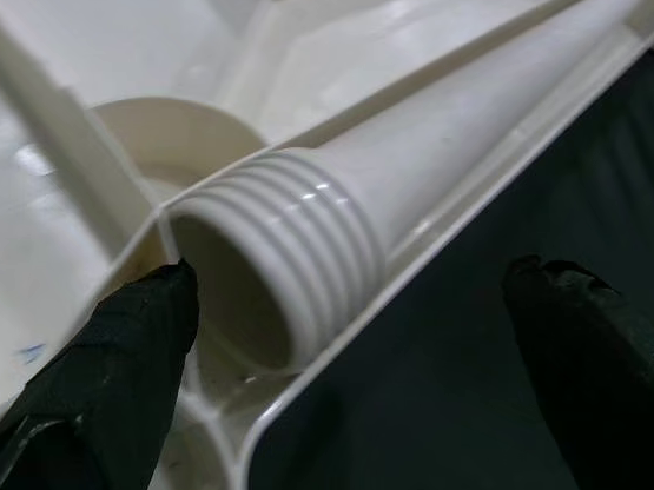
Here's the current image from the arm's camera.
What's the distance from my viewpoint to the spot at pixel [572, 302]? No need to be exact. 0.08 m.
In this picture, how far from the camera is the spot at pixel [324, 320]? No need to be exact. 0.10 m.
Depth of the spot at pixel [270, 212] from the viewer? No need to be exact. 0.09 m.
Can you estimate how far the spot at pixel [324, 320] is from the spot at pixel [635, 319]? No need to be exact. 0.05 m.
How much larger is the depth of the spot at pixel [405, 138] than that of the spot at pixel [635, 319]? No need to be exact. 0.06 m.
